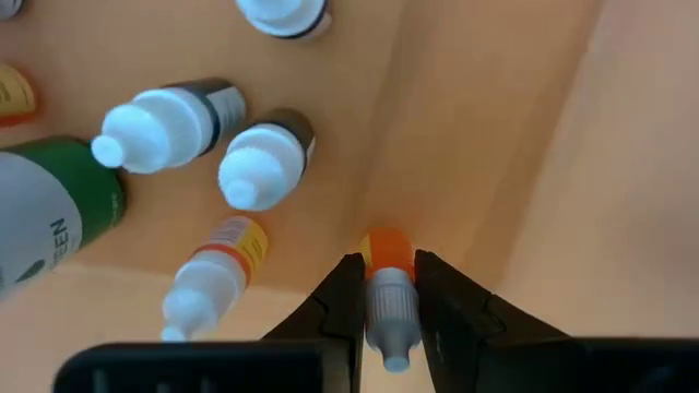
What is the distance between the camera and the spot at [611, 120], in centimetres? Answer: Approximately 11.0 cm.
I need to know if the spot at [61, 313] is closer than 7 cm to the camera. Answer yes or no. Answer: no
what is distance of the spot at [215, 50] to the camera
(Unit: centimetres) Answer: 10.2 cm, roughly.
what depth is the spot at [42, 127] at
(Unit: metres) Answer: Estimated at 0.111 m.
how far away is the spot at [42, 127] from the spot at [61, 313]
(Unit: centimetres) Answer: I get 7.7 cm.
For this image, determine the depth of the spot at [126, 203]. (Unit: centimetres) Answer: Its depth is about 12.1 cm.
